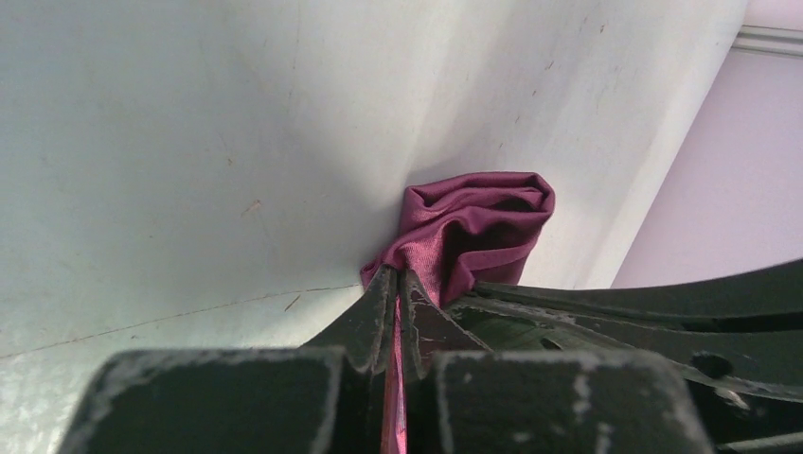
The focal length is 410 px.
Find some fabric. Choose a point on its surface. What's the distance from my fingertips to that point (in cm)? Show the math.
Where the fingertips would meet: at (399, 277), depth ≈ 14.9 cm
Fabric: at (475, 215), depth ≈ 15.5 cm
Ahead = object depth - fingertip depth = 15.5 - 14.9 = 0.6 cm
Right of the fingertips ≈ 2.9 cm
Down from the fingertips ≈ -2.3 cm
Straight-line distance = √(ahead² + right² + down²) = √(0.6² + 2.9² + (-2.3)²) = 3.7 cm
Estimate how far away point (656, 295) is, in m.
0.139
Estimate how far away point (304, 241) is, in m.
0.118
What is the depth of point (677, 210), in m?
0.706
